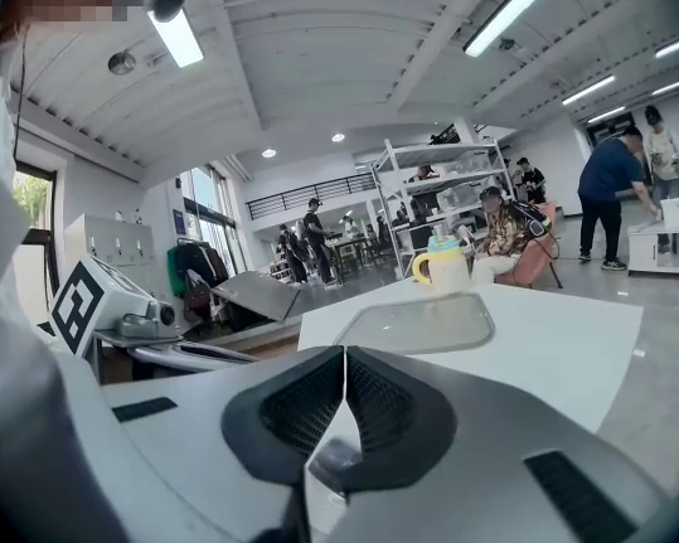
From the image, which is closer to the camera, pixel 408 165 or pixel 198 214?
pixel 408 165

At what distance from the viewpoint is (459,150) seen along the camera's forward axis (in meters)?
2.04

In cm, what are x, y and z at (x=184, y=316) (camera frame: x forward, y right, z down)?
(236.0, -224.0, 69.6)

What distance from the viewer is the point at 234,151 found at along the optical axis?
2.01m

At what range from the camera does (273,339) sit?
82.98 inches

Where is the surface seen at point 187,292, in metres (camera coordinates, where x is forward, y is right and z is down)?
(2.379, -2.192, 0.348)

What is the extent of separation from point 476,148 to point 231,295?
3.89 meters

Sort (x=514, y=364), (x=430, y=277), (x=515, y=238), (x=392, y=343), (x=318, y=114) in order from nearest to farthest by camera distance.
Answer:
1. (x=514, y=364)
2. (x=392, y=343)
3. (x=430, y=277)
4. (x=515, y=238)
5. (x=318, y=114)

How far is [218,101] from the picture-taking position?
1.42 m

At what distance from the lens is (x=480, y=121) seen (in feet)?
8.37

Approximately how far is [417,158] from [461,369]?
103.45 inches

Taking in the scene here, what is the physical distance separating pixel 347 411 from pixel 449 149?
9.283ft

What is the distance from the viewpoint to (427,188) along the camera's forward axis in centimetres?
230.7

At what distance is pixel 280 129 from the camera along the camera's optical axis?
6.689 ft

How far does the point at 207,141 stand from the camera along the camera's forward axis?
6.128 feet

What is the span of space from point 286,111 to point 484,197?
2533mm

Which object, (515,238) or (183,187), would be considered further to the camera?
(183,187)

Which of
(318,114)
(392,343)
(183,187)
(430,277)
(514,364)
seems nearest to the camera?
(514,364)

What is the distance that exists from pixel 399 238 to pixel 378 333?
220.5 cm

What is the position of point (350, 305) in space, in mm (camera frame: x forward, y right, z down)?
(758, 44, 136)

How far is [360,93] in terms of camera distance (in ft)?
6.30

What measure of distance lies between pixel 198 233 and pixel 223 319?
259.3cm

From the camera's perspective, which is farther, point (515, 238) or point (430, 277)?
point (515, 238)
